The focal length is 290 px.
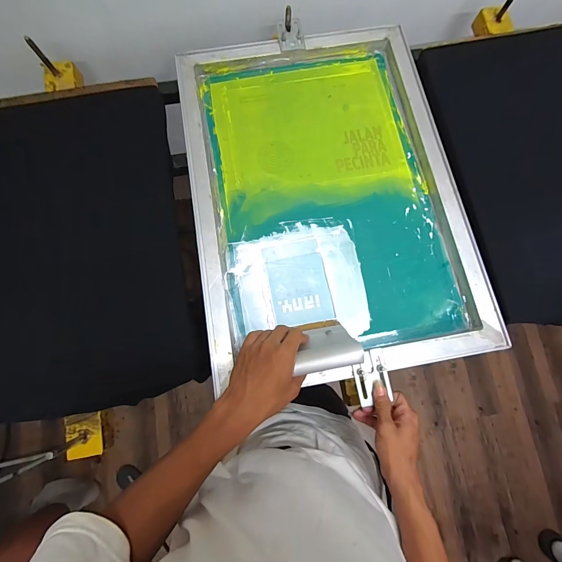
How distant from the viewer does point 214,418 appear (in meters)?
0.325

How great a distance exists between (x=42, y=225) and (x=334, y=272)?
61.6 cm

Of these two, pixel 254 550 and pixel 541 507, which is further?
pixel 541 507

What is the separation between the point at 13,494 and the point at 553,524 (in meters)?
2.237

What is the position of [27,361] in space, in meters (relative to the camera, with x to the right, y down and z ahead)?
(-0.496, 0.156, 0.571)

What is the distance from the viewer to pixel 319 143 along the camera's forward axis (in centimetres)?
57.2

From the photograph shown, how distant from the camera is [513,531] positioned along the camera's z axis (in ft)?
4.036

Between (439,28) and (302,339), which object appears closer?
(302,339)

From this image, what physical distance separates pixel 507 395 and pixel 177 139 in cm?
163.2

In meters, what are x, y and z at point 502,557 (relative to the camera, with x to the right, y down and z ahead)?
(0.910, 1.139, 1.204)

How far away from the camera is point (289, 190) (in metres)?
0.550

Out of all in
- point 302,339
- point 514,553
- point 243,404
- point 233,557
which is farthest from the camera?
point 514,553

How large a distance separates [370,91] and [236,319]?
0.534 m

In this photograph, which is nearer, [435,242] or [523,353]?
[435,242]

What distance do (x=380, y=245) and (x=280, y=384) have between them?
12.49 inches

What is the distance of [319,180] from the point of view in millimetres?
551

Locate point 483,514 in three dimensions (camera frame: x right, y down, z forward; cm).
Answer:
(85.5, 98.5, 123.3)

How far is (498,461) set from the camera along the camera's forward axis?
128.4 cm

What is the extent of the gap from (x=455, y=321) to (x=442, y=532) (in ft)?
4.271

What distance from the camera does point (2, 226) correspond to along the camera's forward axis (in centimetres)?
58.3

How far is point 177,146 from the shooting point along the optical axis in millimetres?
638

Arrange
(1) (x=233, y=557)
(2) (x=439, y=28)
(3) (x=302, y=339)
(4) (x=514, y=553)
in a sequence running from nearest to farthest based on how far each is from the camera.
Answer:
(1) (x=233, y=557)
(3) (x=302, y=339)
(2) (x=439, y=28)
(4) (x=514, y=553)
